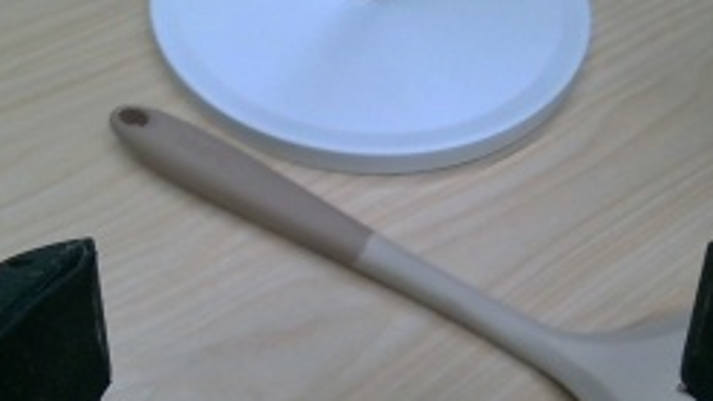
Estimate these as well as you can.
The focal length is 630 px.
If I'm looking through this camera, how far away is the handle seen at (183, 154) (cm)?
24.2
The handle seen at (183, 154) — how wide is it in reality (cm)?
2.1
